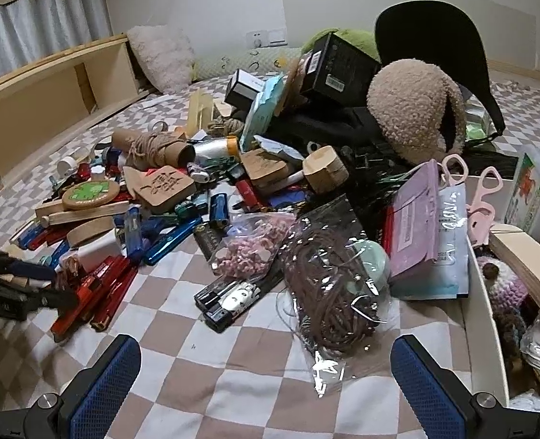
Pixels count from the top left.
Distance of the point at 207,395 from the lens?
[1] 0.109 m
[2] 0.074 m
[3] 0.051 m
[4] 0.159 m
[4] 0.159 m
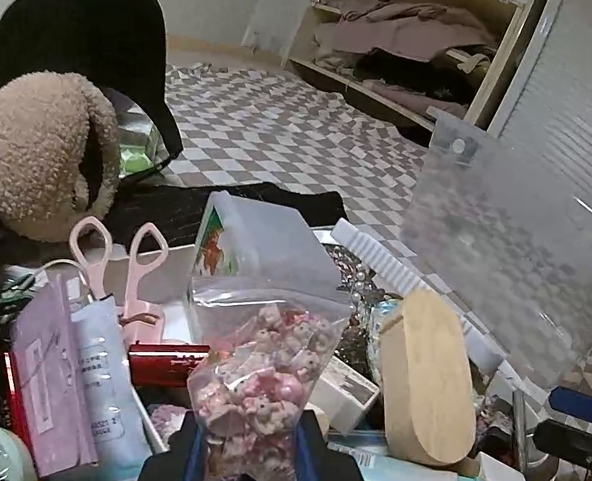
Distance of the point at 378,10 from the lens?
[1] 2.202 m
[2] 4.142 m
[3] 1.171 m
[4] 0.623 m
[3] 1.171 m
